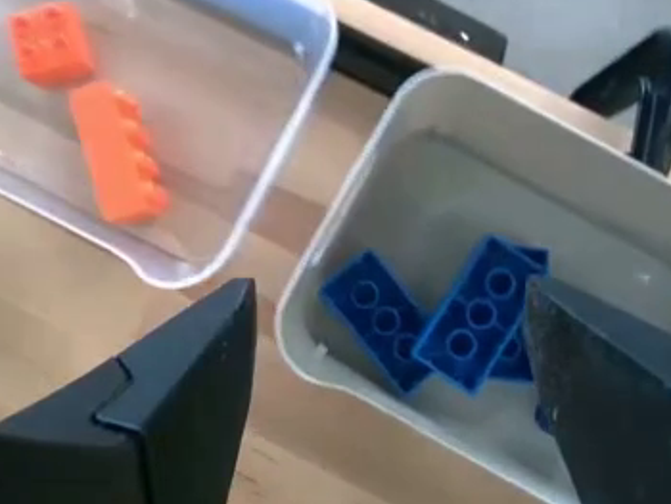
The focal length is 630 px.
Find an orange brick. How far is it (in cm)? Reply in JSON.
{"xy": [50, 48], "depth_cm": 30.9}
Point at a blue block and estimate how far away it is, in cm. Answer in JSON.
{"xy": [361, 292], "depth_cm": 29.9}
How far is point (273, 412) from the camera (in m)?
0.313
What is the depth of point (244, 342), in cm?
9.3
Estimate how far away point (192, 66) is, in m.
0.337
